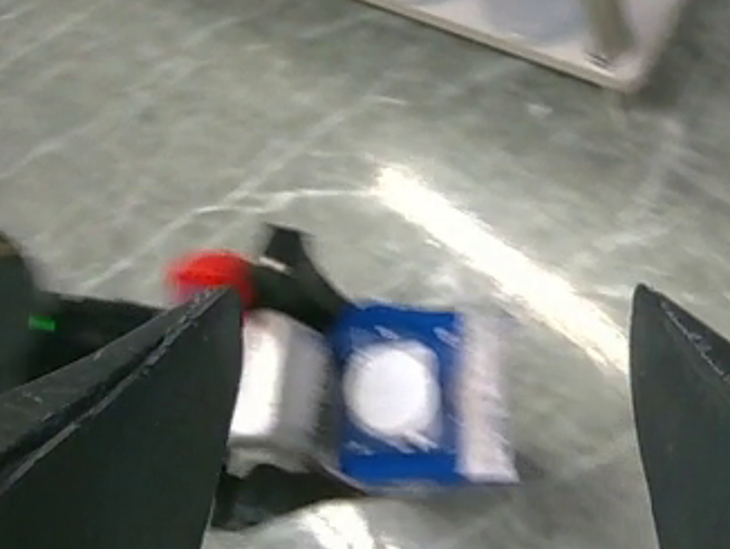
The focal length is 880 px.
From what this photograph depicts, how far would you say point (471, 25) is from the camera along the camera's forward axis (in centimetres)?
53.3

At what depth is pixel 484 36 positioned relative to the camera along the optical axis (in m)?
0.536

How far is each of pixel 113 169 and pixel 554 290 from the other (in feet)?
1.171

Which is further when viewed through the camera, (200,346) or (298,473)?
(298,473)

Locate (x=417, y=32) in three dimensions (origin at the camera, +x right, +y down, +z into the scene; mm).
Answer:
(38, -174, 623)

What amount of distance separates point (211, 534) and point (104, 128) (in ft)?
1.064

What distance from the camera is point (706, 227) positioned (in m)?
0.508

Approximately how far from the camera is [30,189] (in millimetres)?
718

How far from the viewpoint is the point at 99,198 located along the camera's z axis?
68.8 cm

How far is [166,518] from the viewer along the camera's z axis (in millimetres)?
120

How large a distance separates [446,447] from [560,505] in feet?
0.692

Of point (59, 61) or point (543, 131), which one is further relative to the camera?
point (59, 61)

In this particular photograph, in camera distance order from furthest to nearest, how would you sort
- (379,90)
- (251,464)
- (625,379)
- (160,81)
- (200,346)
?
(160,81) → (379,90) → (625,379) → (251,464) → (200,346)

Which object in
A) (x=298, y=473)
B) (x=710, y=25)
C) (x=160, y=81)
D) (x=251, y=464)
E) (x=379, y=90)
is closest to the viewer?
(x=251, y=464)

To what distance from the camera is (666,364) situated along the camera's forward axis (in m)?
0.117

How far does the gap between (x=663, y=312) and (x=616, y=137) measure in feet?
1.465

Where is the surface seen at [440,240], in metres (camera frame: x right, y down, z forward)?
(0.049, -0.022, 0.572)

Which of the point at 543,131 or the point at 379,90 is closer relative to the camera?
the point at 543,131

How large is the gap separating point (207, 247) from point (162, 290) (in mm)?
43

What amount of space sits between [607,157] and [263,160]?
247mm

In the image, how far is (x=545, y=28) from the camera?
0.497 meters

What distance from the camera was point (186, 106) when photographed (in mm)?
682

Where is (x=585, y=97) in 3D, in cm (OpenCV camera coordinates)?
(14.5, -11.6, 56.1)
